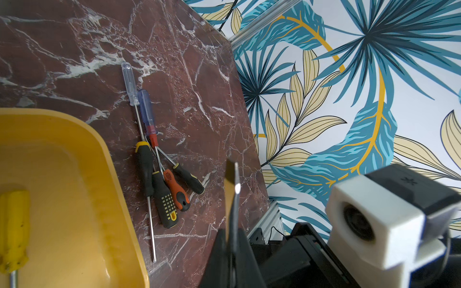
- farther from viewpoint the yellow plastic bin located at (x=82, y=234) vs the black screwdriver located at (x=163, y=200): the black screwdriver
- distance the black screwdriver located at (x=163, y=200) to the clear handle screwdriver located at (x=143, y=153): 0.083 metres
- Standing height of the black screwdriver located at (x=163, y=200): 0.028 metres
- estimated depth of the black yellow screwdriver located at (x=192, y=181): 0.343 metres
